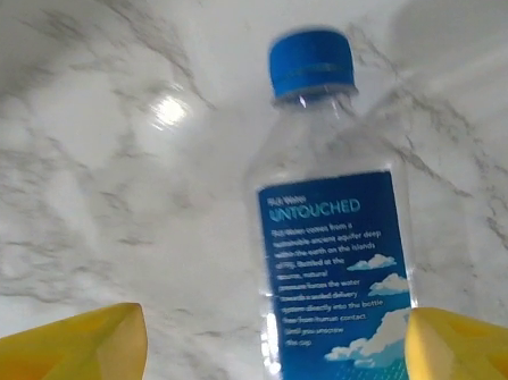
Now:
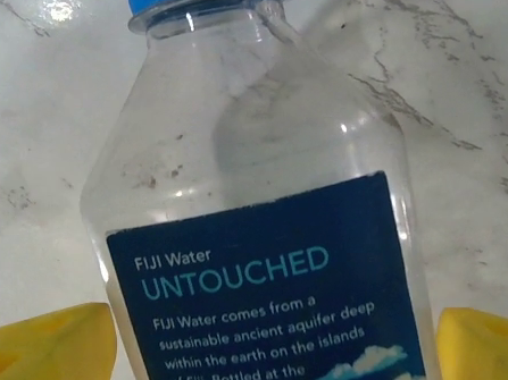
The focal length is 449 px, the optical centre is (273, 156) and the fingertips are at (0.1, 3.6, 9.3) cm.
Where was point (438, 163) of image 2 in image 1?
[443, 204]
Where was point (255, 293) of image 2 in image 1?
[324, 219]
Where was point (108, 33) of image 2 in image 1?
[249, 111]
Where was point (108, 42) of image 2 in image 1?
[249, 116]
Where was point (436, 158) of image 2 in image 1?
[442, 200]
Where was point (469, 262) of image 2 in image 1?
[465, 273]
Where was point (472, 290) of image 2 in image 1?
[466, 295]
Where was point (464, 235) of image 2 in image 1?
[461, 253]
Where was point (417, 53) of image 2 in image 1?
[432, 135]
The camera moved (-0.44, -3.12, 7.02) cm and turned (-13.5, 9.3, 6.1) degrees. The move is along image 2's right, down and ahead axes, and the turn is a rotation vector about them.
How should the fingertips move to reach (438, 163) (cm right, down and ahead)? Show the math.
Same point in image 1: (443, 204)
Lens distortion: small
Corrected for the turn = (443, 204) rotated by (13.5, -9.3, -6.1) degrees = (363, 84)
Shift in y = 84 - 163 = -79 px
Pixels from centre = 84 - 156 = -72 px
Depth = (focal length × move down - pixels from centre × move ahead) / shift = (449 × (-3.12) - (-72) × 7.02) / (-79) = (-1400.88 - (-505.44)) / (-79) = -895.44 / (-79) = 11.3 cm
Right of the camera = (x - centre x) × depth / focal length = (438 - 273) × 11.3 / 449 = 4.2 cm
Down from the camera = (y - centre y) × depth / focal length = (163 - 156) × 11.3 / 449 = 0.2 cm
From the fingertips = (right, down, depth) - fingertips = (4.2, 0.2, 11.3) - (0.1, 3.6, 9.3) = (4.1, -3.4, 2.0) cm
Between the fingers? no
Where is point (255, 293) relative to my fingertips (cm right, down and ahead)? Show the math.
Same point in image 1: (324, 219)
Lens distortion: small
Corrected for the turn = (324, 219) rotated by (13.5, -9.3, -6.1) degrees = (251, 111)
Shift in y = 111 - 293 = -182 px
Pixels from centre = 111 - 156 = -45 px
Depth = (focal length × move down - pixels from centre × move ahead) / shift = (449 × (-3.12) - (-45) × 7.02) / (-182) = (-1400.88 - (-315.9)) / (-182) = -1084.98 / (-182) = 6.0 cm
Right of the camera = (x - centre x) × depth / focal length = (255 - 273) × 6.0 / 449 = -0.2 cm
Down from the camera = (y - centre y) × depth / focal length = (293 - 156) × 6.0 / 449 = 1.8 cm
From the fingertips = (right, down, depth) - fingertips = (-0.2, 1.8, 6.0) - (0.1, 3.6, 9.3) = (-0.3, -1.8, -3.3) cm
Between the fingers? no
